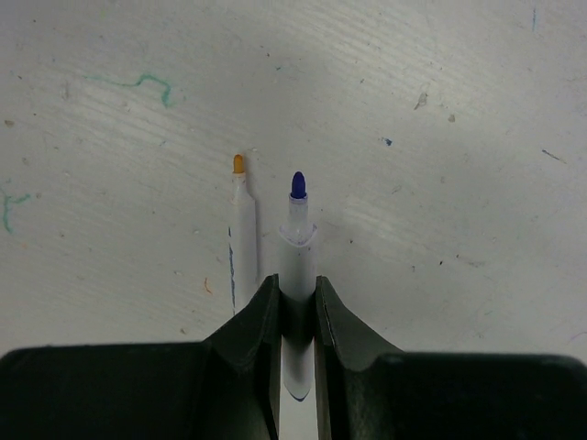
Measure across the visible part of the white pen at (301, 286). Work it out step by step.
True span ≈ 1.3 cm
Opposite edges: (279, 286), (314, 286)
Span in pixels = 314 - 279 = 35 px
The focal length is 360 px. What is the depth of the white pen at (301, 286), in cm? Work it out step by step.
Distance from the camera = focal length * true span / span in pixels = 360 * 1.3 / 35 = 13.4 cm
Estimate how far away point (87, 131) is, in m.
0.15
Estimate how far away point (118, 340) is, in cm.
19.4
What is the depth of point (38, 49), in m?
0.14
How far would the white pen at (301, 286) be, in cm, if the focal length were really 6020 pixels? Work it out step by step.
Distance from the camera = focal length * true span / span in pixels = 6020 * 1.3 / 35 = 223.6 cm
